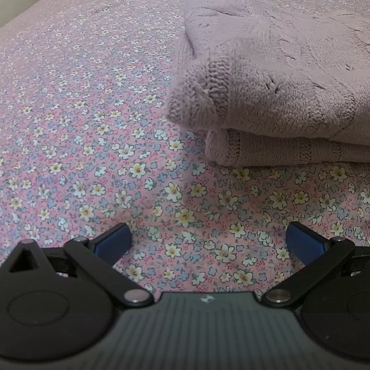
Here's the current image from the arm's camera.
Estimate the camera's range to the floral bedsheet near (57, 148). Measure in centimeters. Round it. The depth is 20 cm.
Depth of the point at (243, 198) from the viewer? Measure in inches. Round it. The camera is 7 in from the point at (243, 198).
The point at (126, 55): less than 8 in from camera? No
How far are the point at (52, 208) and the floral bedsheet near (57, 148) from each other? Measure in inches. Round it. Somewhere around 2 in.
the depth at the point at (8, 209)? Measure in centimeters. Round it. About 17 cm from the camera.
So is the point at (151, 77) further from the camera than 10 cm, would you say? Yes
